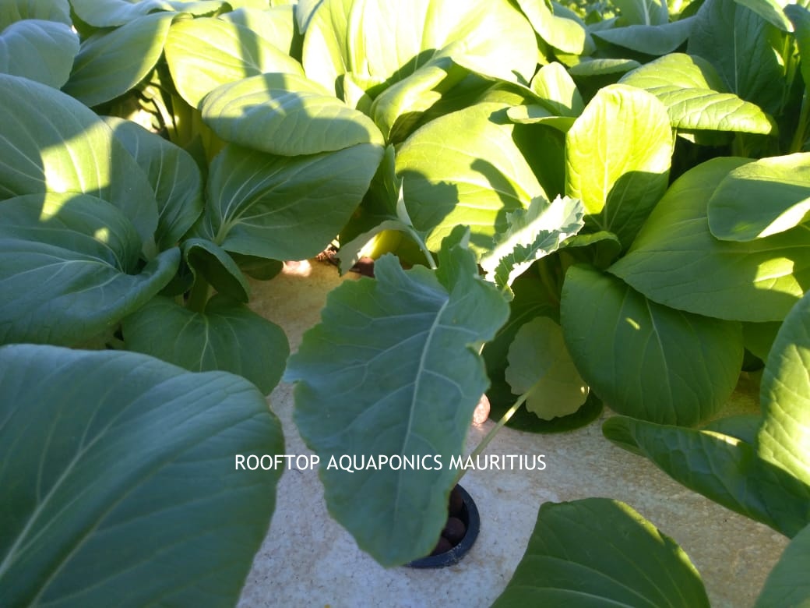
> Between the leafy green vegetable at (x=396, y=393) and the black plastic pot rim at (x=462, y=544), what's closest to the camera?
The leafy green vegetable
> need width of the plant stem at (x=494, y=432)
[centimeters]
Around 0.4 centimeters
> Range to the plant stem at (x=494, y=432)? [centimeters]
Around 45.7 centimeters
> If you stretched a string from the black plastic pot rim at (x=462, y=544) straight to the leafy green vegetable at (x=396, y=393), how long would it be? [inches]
Around 6.1 inches
